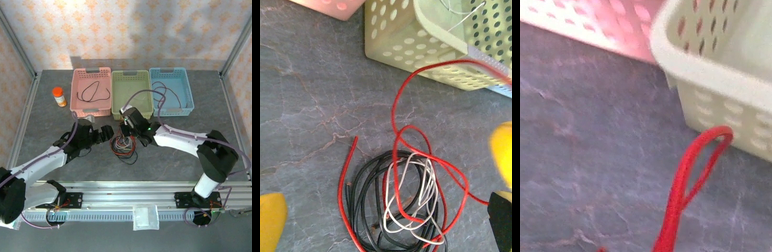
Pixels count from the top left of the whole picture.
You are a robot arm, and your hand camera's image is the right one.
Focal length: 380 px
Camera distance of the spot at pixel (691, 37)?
17.9 centimeters.

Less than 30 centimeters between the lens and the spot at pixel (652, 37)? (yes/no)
Yes.

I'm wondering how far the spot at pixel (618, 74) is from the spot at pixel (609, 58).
1.5 centimeters.

